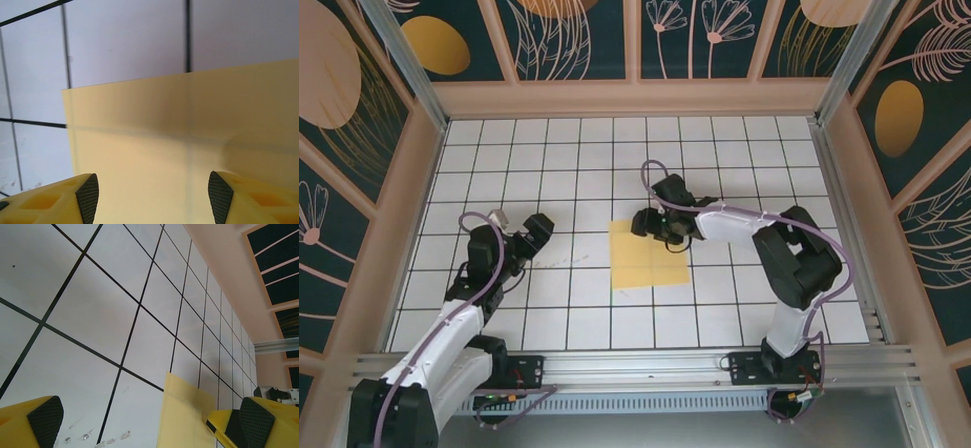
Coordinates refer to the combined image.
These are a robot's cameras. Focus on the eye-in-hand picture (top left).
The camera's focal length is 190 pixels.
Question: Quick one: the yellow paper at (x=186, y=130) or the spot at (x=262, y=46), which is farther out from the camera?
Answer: the yellow paper at (x=186, y=130)

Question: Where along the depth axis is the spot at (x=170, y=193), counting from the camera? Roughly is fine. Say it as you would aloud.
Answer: twelve centimetres

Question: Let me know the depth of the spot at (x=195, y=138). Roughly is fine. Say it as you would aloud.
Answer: eleven centimetres

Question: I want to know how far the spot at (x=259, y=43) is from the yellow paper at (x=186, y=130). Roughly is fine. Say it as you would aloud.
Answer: six centimetres

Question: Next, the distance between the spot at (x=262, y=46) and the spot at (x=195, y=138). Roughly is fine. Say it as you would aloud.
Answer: six centimetres

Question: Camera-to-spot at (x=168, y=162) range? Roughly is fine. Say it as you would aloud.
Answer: twelve centimetres

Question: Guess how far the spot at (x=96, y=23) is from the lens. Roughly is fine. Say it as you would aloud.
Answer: thirteen centimetres

